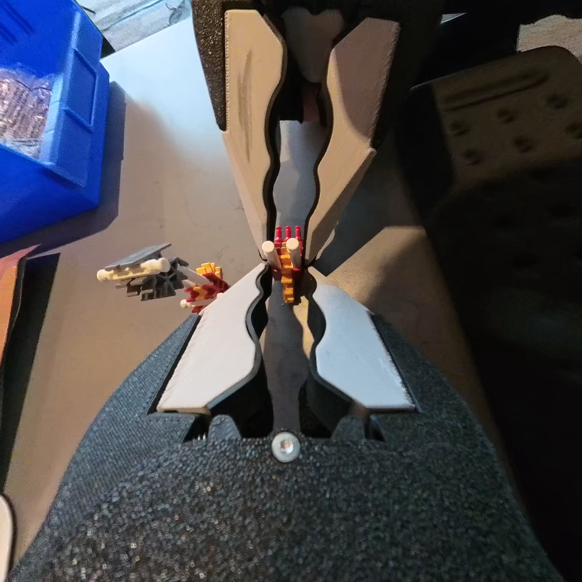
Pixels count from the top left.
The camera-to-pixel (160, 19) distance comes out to 171cm.
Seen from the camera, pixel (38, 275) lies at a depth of 22cm.
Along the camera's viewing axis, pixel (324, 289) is 11cm out.
